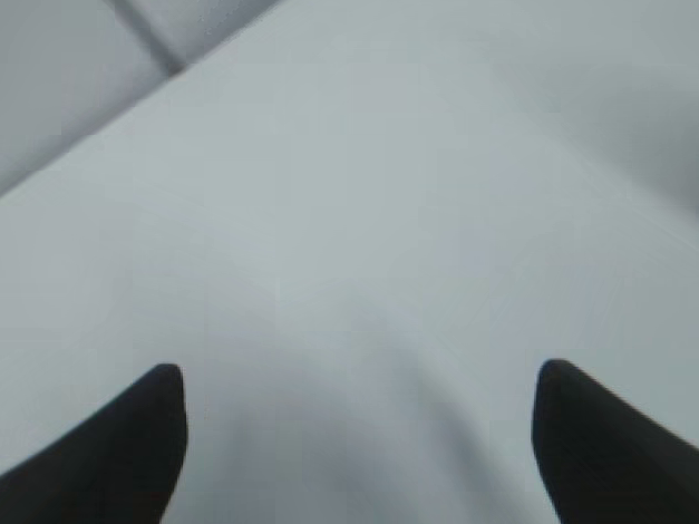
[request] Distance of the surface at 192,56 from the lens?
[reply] 34.9 centimeters.
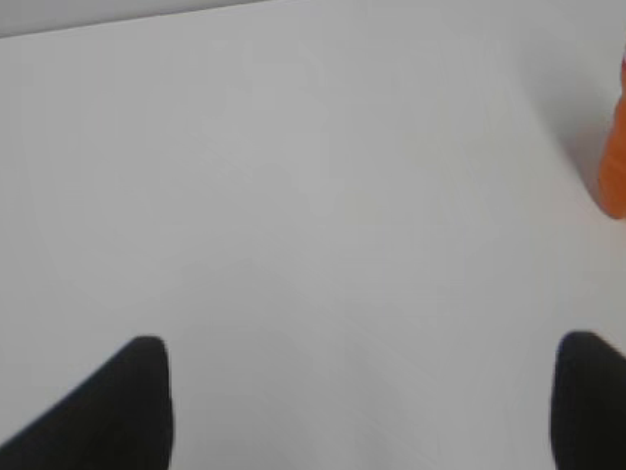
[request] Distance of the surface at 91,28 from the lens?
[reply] 72.1 centimeters.
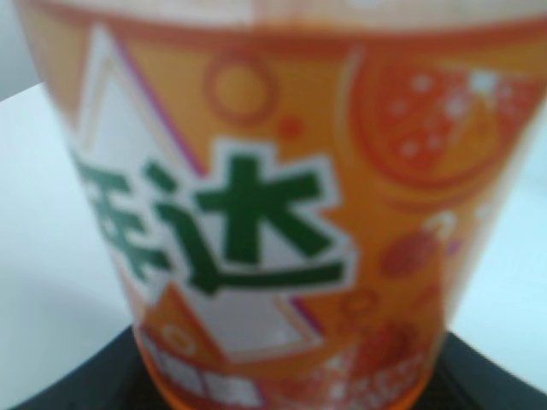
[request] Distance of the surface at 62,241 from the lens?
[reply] 22.3 centimeters.
